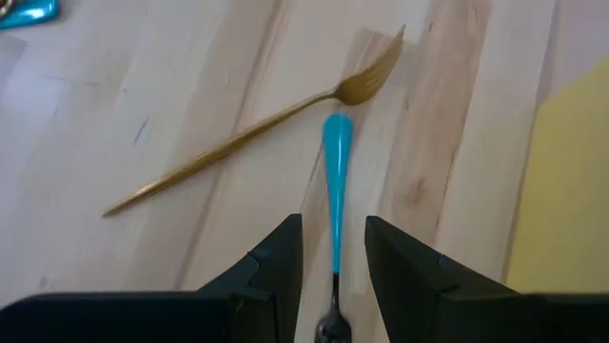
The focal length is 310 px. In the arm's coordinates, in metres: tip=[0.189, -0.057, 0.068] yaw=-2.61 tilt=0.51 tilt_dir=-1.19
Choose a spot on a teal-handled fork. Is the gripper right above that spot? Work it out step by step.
Teal-handled fork: pixel (335, 206)
Where the gripper would land: (313, 225)
Error right in the image ≈ 0.013 m
Error up in the image ≈ 0.012 m
Image right, in the arm's axes = (cos(yaw), sin(yaw)) = (cos(-2.61), sin(-2.61)) = (-0.862, -0.507)
Image up, in the arm's axes = (-sin(yaw), cos(yaw)) = (0.507, -0.862)
Move = error right * image right + error up * image up = 0.013 * (-0.862, -0.507) + 0.012 * (0.507, -0.862) = (-0.005, -0.017) m
New position = tip + move = (0.189, -0.057) + (-0.005, -0.017) = (0.184, -0.074) m
Length of the move = sqrt((-0.005)^2 + (-0.017)^2) = 0.018 m
Lined up (within 0.02 m)? 0.018 < 0.02, so yes
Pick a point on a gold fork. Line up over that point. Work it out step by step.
Gold fork: pixel (255, 131)
Where the gripper would land: (313, 225)
Error right in the image ≈ -0.036 m
Error up in the image ≈ 0.059 m
Image right, in the arm's axes = (cos(yaw), sin(yaw)) = (cos(-2.61), sin(-2.61)) = (-0.862, -0.507)
Image up, in the arm's axes = (-sin(yaw), cos(yaw)) = (0.507, -0.862)
Move = error right * image right + error up * image up = -0.036 * (-0.862, -0.507) + 0.059 * (0.507, -0.862) = (0.061, -0.033) m
New position = tip + move = (0.189, -0.057) + (0.061, -0.033) = (0.250, -0.090) m
Length of the move = sqrt(0.061^2 + (-0.033)^2) = 0.069 m
Lined up before the move (within 0.02 m)? 0.069 >= 0.02, so no
